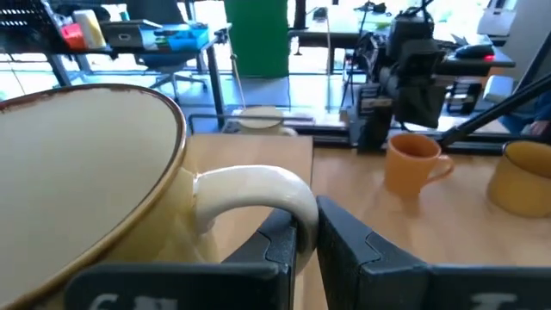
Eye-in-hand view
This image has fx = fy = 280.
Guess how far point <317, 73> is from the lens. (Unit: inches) 128.8
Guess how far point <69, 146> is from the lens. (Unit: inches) 3.8
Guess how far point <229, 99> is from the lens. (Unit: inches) 108.6
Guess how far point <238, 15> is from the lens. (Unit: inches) 111.8
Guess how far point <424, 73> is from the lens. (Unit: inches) 17.1
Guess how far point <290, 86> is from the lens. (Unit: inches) 119.1
